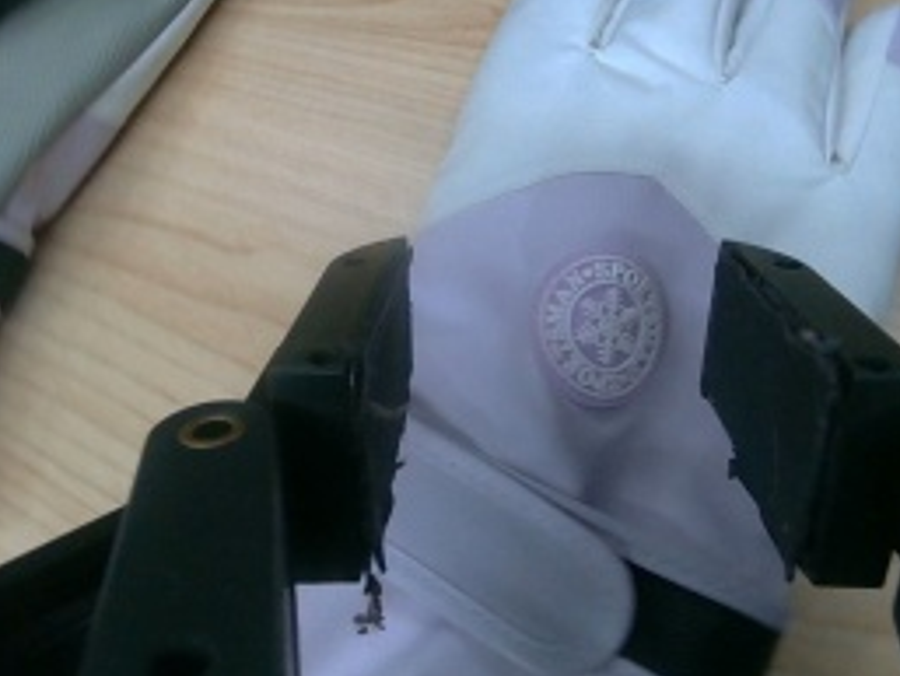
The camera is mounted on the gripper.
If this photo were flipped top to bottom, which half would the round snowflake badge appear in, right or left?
right

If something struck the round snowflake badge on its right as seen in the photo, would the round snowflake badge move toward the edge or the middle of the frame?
the middle

